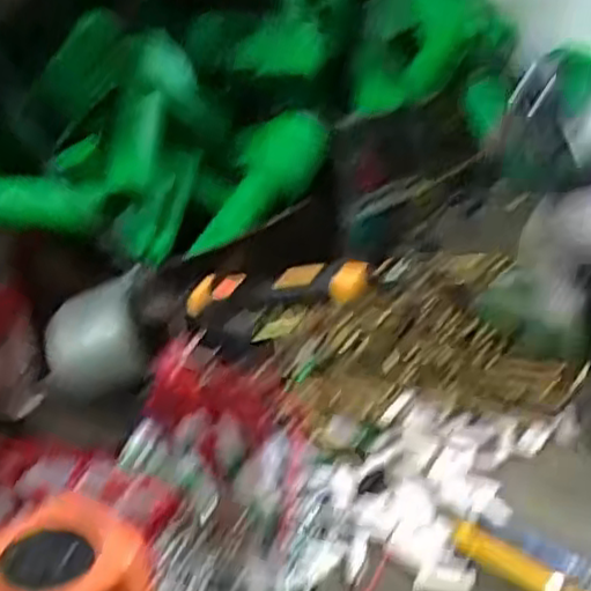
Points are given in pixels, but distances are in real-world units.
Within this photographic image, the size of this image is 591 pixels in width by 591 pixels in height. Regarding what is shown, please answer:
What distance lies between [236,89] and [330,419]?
35.8cm

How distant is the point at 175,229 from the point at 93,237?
6.7 centimetres

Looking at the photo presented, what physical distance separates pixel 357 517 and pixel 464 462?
0.07 metres

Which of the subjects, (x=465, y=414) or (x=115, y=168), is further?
(x=115, y=168)

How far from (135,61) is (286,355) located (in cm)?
25.6

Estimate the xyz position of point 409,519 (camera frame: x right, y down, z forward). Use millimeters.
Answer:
(58, 113, 410)

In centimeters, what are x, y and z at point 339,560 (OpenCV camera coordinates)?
(2.1, 12.7, 38.9)

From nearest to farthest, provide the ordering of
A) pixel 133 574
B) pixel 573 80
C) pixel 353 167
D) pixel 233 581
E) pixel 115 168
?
pixel 133 574
pixel 233 581
pixel 115 168
pixel 353 167
pixel 573 80

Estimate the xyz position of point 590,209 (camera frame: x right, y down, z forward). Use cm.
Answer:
(11.1, -3.2, 30.5)

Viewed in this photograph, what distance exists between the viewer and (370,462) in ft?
1.46

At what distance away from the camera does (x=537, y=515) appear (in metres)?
0.41

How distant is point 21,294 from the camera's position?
22.24 inches

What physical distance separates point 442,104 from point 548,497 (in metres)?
0.41

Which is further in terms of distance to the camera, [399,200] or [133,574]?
[399,200]

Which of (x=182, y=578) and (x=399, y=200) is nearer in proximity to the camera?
(x=182, y=578)

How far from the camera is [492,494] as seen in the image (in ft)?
1.38

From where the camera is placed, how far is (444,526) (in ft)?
1.32

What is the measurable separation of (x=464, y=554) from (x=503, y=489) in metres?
0.05

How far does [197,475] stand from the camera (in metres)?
0.41

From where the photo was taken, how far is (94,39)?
0.58m

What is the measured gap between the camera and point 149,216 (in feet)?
2.00

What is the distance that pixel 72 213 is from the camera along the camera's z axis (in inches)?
23.25

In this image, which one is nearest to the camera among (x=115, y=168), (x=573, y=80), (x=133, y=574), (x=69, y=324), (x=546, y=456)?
(x=133, y=574)
